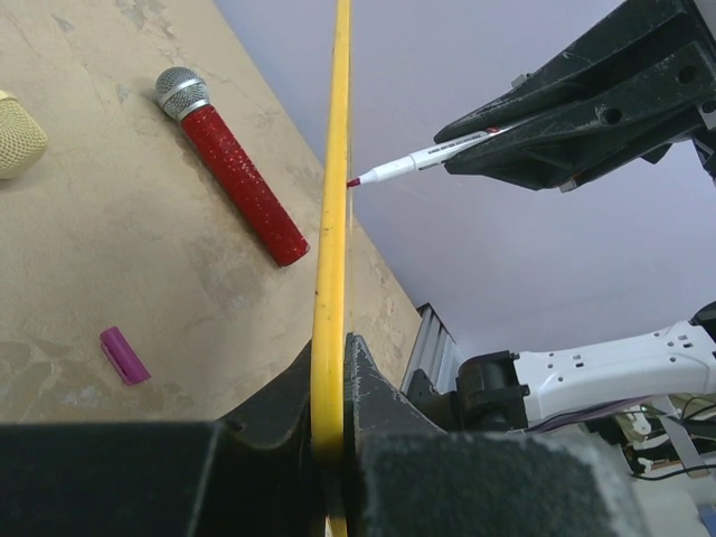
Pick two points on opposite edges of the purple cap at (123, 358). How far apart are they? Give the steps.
Real span ~ 3.9 cm
Endpoints: (105, 331), (139, 381)
Span in the image = sqrt((139 - 105)**2 + (381 - 331)**2) = 60 px
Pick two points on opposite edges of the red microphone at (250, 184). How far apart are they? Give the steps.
Real span ~ 22.8 cm
Endpoints: (165, 70), (302, 255)
Span in the image = sqrt((302 - 165)**2 + (255 - 70)**2) = 230 px
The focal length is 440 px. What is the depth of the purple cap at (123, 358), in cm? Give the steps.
Distance = focal length * real span / span in the image = 440 * 3.9 / 60 = 28.6 cm
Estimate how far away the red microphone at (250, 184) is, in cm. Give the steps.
Distance = focal length * real span / span in the image = 440 * 22.8 / 230 = 43.6 cm
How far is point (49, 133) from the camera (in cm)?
32.5
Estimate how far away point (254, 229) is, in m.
0.476
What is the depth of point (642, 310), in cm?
72.1
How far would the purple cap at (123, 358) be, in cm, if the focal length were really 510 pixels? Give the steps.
Distance = focal length * real span / span in the image = 510 * 3.9 / 60 = 33.1 cm
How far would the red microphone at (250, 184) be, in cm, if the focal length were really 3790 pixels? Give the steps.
Distance = focal length * real span / span in the image = 3790 * 22.8 / 230 = 375.7 cm
